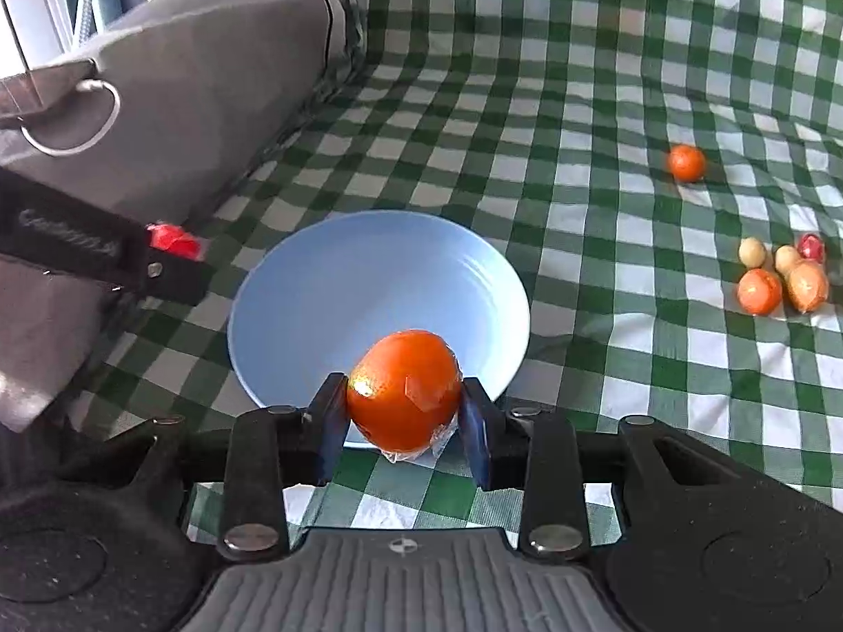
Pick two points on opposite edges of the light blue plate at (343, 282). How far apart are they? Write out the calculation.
Physical size ≈ 19.3 cm
Opposite edges: (231, 312), (527, 302)
Apparent size = √((527 - 231)² + (312 - 302)²) = 296 px
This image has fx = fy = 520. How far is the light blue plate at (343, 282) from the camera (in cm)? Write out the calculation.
Distance from the camera = focal length · physical size / apparent size = 520 · 19.3 / 296 = 33.9 cm
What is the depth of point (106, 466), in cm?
7.1
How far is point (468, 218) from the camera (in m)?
0.419
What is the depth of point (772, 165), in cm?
44.2
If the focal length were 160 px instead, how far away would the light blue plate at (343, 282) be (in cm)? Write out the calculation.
Distance from the camera = focal length · physical size / apparent size = 160 · 19.3 / 296 = 10.4 cm
